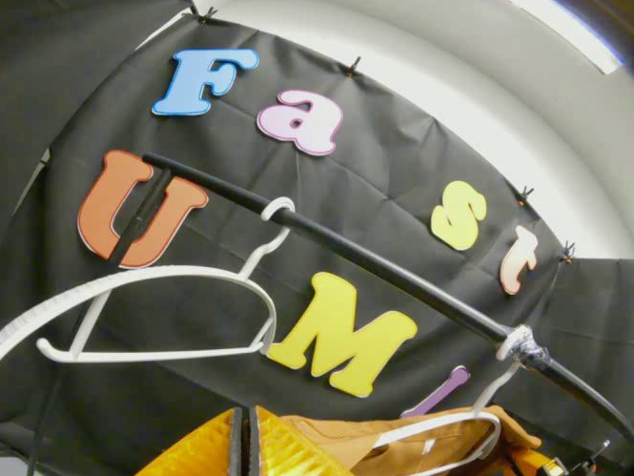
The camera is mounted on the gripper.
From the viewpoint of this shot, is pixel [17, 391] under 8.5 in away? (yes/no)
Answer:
no
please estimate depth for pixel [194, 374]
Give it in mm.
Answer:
The depth is 571 mm.
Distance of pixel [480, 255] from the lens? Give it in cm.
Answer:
Pixel [480, 255] sits about 81.0 cm away.
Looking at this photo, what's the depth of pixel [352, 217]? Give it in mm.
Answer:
It's roughly 757 mm from the lens.
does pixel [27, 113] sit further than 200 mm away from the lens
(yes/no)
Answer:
yes
